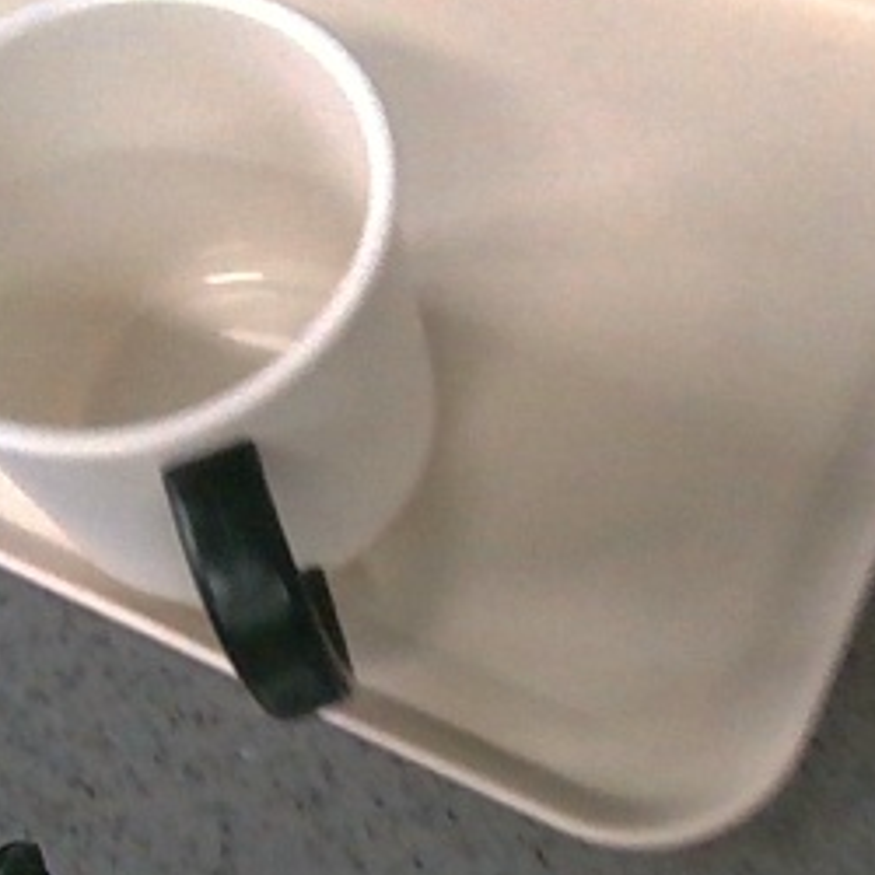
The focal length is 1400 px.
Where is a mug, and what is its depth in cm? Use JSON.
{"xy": [113, 246], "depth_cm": 30.1}
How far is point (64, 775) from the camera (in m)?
0.287
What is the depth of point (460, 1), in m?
0.354
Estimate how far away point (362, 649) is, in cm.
29.0
